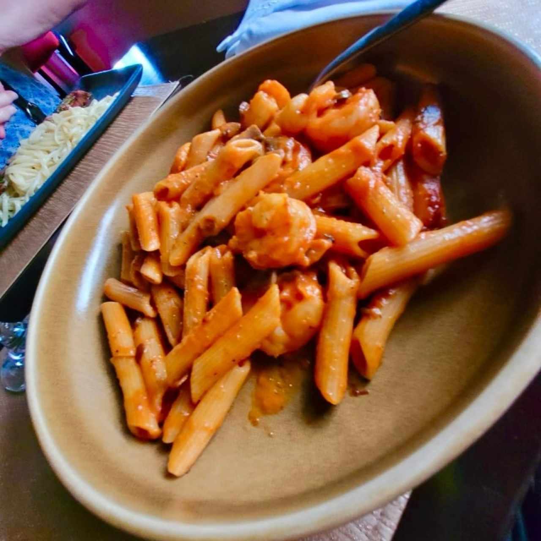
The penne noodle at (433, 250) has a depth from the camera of 273 mm.
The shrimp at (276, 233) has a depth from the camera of 276 mm.
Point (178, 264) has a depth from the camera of 307 mm.
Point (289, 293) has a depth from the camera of 281 mm.
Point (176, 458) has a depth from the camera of 265 mm.
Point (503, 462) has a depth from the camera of 306 mm.
